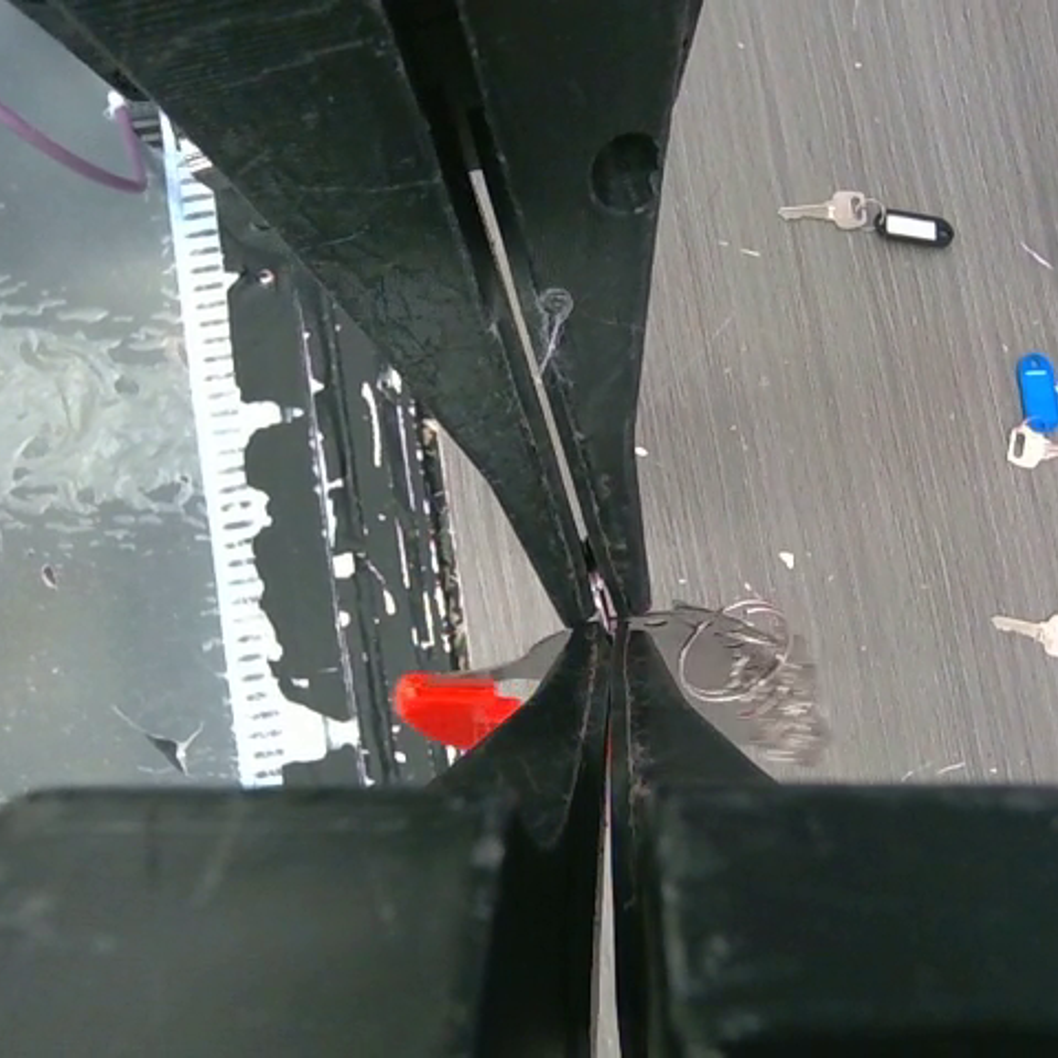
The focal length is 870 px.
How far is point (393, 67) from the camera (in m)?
0.074
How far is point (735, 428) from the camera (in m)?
0.508
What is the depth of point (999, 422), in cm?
51.1
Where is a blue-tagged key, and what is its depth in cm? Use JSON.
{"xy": [1034, 369], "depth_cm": 51.0}
